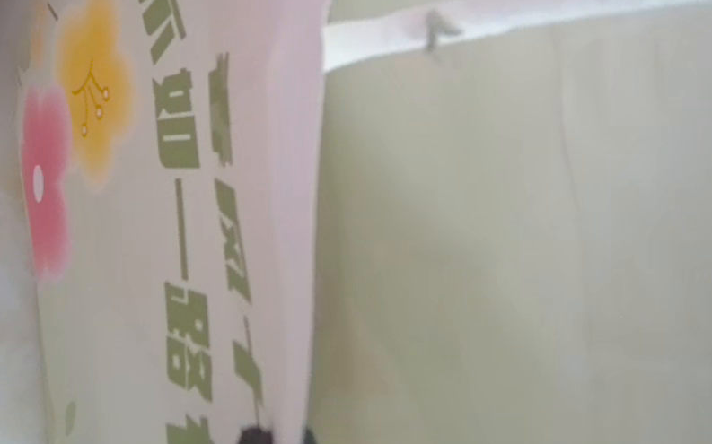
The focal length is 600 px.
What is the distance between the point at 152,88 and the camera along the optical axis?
127 mm

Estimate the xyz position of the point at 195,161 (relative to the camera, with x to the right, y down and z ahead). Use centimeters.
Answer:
(-3.1, -1.1, 11.1)

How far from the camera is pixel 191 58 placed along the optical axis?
0.110 metres

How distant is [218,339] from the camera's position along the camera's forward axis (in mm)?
106

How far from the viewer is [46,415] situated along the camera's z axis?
270mm

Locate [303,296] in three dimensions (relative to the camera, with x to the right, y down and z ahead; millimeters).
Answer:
(-8, 9, 82)

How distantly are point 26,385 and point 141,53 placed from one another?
209mm

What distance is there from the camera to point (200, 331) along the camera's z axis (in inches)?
4.44

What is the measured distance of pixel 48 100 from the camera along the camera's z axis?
200mm

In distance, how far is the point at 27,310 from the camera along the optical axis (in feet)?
0.907

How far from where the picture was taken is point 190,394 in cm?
11.9

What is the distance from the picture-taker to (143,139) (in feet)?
0.436

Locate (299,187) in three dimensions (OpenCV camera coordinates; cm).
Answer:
(-0.8, -0.5, 8.1)
